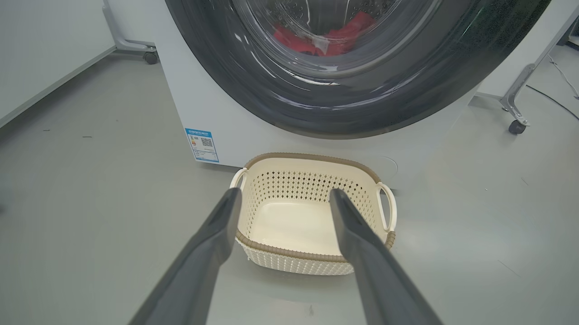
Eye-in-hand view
(1) From the camera's viewpoint, is the point at (105,137) closer in than the point at (325,83)?
Solution: No.
(2) Judging from the image, how far is the point at (389,108) from the point at (122,138)?
Solution: Roughly 78.5 cm.
(3) For my depth test, please say which of the point at (276,306) and the point at (122,138) is the farther object.
Solution: The point at (122,138).
